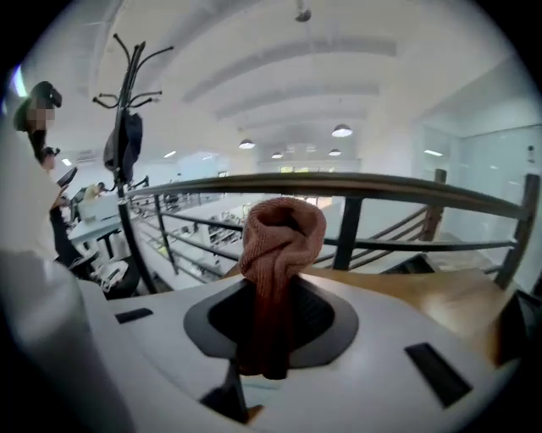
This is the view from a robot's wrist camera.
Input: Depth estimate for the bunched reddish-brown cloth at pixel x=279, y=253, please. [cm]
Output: Approximately 9.0 centimeters.
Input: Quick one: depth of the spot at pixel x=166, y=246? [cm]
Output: Approximately 101.2 centimeters.
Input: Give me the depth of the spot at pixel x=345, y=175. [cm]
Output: Approximately 35.4 centimeters.
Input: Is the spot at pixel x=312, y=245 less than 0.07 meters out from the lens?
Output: No.
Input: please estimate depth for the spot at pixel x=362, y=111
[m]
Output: Approximately 3.067 meters.
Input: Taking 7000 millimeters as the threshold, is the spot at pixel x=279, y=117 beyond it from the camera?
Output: No.
